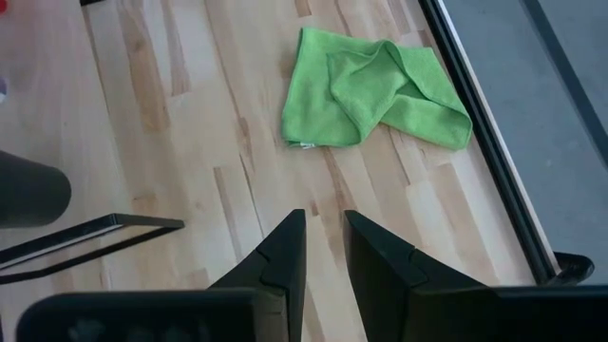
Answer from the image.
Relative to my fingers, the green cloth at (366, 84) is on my right.
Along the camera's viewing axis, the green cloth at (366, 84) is 47.1 centimetres out.
